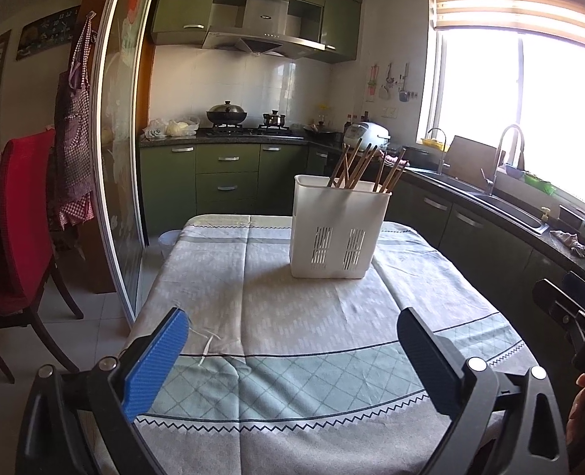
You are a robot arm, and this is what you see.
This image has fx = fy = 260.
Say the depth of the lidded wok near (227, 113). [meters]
roughly 1.692 m
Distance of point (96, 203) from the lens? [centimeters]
roughly 70.2 cm
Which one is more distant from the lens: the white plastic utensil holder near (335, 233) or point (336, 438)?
the white plastic utensil holder near (335, 233)
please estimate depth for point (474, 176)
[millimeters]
roughly 1178 mm
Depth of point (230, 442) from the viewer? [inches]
roughly 6.7 in
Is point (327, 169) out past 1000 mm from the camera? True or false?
true
